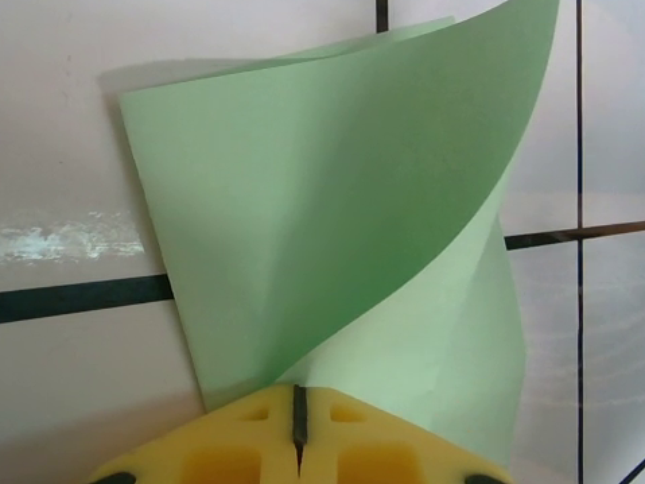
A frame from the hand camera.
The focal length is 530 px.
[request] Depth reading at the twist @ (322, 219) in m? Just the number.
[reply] 0.095
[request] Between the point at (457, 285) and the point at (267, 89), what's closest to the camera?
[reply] point at (267, 89)
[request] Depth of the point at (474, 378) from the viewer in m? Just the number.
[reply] 0.135
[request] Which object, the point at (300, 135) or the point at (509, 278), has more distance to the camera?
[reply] point at (509, 278)
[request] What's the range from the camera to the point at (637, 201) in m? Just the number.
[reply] 0.222
